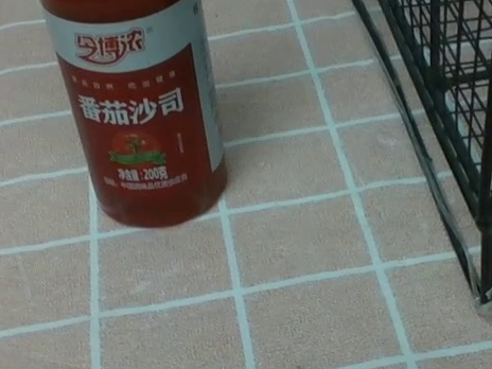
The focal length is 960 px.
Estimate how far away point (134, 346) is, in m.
0.300
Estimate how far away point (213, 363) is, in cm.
29.3
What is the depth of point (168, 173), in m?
0.321
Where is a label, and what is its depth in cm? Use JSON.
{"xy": [136, 94], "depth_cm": 29.5}
